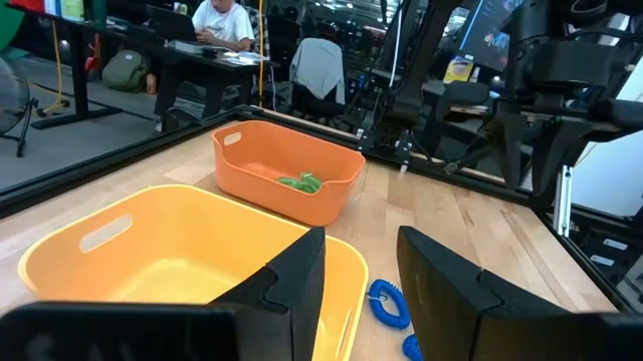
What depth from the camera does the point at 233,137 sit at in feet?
1.701

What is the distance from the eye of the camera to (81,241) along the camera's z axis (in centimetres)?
25.2

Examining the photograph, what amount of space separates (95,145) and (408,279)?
2.905 meters

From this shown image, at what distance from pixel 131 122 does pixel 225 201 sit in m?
3.180

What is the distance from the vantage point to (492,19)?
123.3 centimetres

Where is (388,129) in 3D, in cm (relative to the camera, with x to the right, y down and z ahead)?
(14.4, -12.1, 73.2)

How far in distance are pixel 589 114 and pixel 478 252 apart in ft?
0.777

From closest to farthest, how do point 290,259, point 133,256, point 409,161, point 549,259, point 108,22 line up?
point 290,259
point 133,256
point 549,259
point 409,161
point 108,22

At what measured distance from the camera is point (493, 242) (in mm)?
533

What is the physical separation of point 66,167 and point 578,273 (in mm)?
754

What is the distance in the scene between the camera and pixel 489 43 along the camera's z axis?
1.291 metres

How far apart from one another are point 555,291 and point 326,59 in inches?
89.84

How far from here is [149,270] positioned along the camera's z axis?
0.295 metres

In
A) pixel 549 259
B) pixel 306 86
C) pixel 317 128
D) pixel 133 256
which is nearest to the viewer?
pixel 133 256

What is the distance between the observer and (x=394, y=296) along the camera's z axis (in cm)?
34.6

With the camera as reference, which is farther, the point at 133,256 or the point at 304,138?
the point at 304,138

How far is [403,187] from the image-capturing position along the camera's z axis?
2.171ft

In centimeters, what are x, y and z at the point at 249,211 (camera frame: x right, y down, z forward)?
(-6.6, 2.4, 28.8)

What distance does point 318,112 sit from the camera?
2650 millimetres

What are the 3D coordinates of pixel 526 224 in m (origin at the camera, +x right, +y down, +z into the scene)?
(0.398, 0.080, 0.634)

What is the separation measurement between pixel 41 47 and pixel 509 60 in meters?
4.162

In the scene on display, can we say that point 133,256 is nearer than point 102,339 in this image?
No

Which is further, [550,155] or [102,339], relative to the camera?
[550,155]
